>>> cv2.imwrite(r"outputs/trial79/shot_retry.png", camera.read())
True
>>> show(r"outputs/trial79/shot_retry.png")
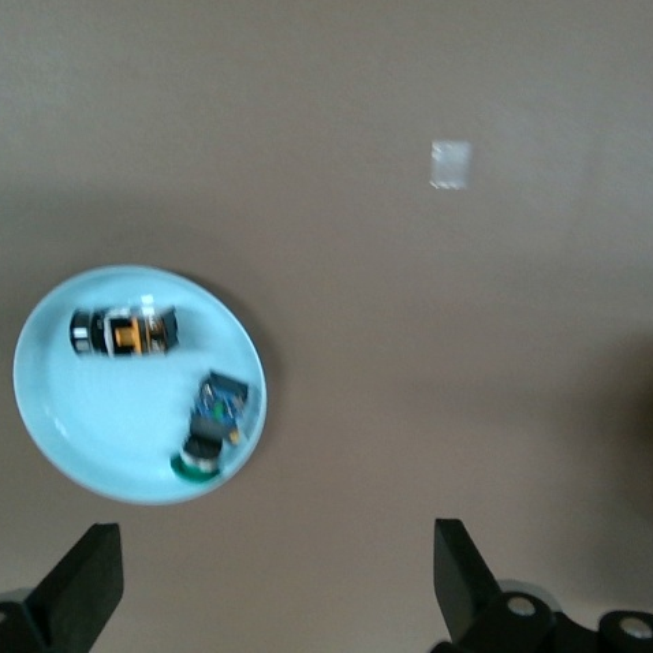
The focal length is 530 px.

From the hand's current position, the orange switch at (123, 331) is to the left.
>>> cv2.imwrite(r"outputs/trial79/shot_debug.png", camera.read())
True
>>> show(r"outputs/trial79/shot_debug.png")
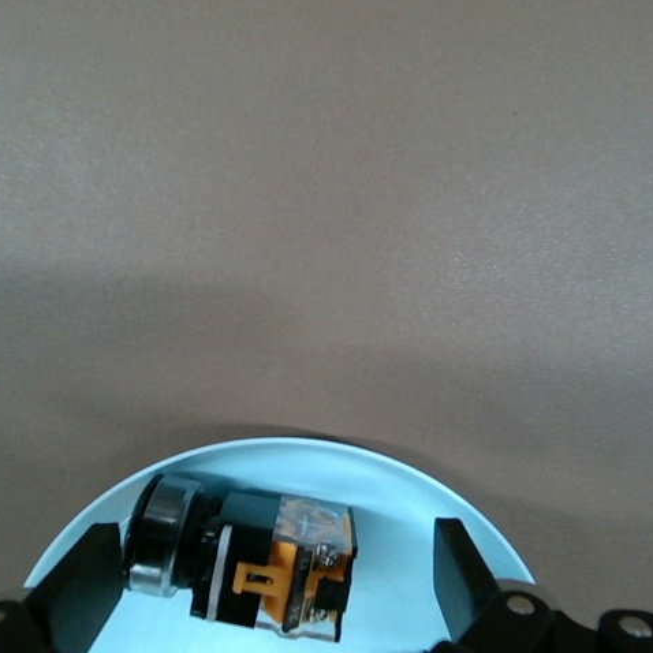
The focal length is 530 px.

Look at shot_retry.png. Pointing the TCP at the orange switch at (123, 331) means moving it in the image up.
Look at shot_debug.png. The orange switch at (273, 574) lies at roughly 0.151 metres from the camera.
